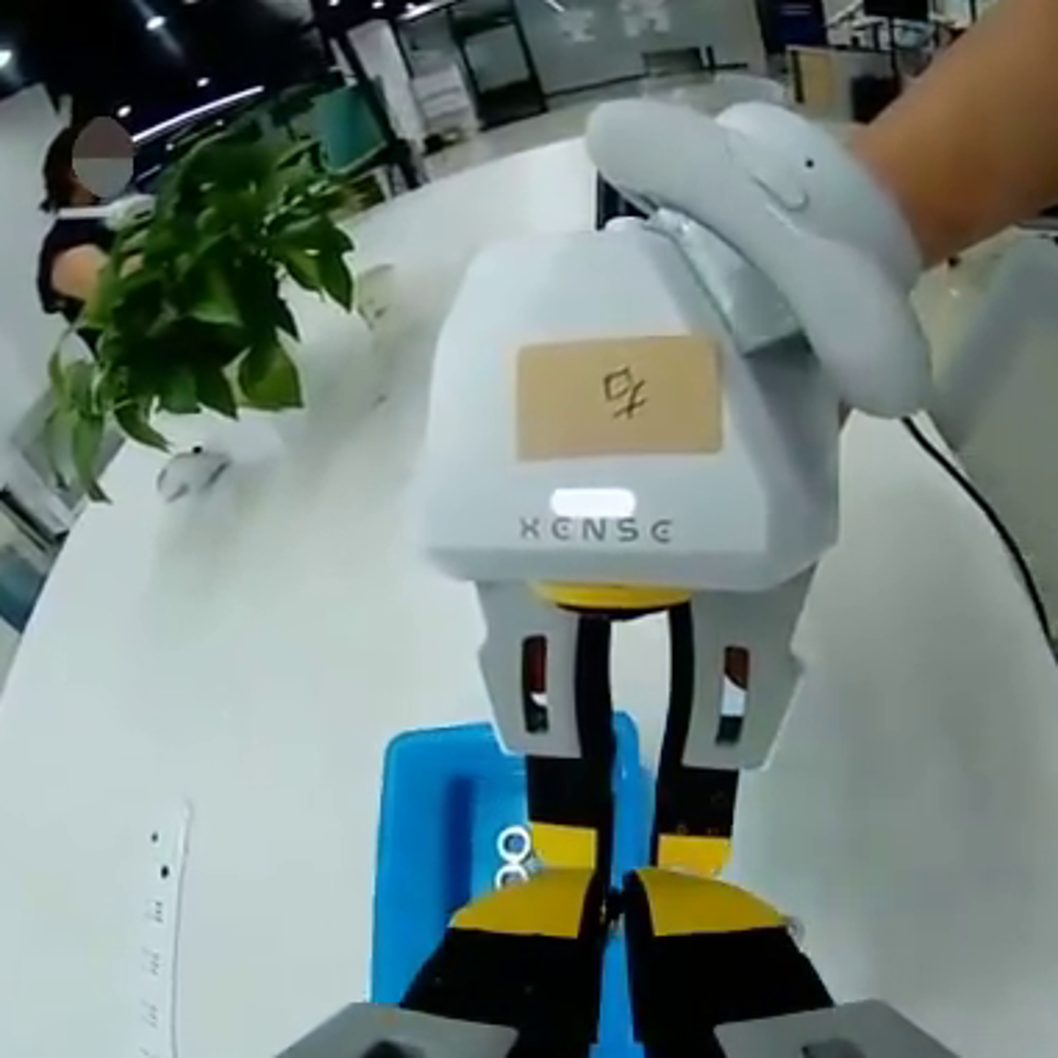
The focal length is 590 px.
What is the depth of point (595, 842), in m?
0.160
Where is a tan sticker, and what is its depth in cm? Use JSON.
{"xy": [595, 395], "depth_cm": 6.8}
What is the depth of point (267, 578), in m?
0.442
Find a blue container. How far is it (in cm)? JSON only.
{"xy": [454, 790], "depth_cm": 29.6}
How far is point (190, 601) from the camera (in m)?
0.460
